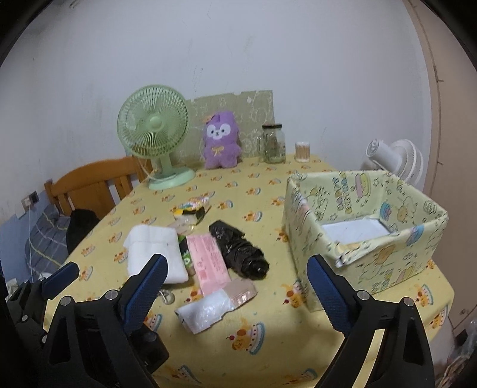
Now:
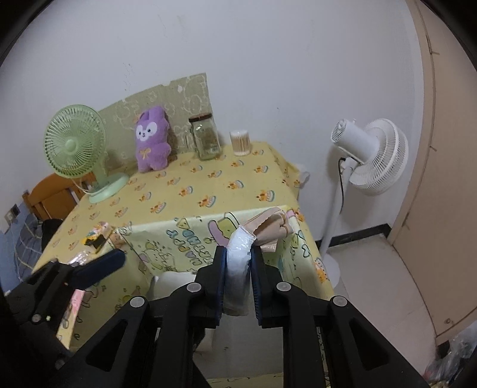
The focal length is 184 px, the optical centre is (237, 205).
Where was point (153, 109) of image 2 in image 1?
[225, 113]
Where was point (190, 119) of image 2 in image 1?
[263, 126]
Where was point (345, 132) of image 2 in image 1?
[378, 149]
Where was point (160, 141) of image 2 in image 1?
[232, 142]
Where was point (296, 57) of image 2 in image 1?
[340, 87]
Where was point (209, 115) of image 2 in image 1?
[280, 125]
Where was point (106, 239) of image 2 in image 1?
[205, 212]
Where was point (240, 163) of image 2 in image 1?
[307, 167]
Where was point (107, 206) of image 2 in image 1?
[182, 191]
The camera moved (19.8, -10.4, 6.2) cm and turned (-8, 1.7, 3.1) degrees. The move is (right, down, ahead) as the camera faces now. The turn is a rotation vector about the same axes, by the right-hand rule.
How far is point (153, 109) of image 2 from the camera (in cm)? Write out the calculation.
Match in image 1: (225, 113)
Lens distortion: too large to triangulate
Depth by eye ≈ 51.6 cm
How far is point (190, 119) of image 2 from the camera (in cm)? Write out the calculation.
Match in image 1: (263, 126)
Lens distortion: too large to triangulate
Depth by eye ≈ 48.3 cm
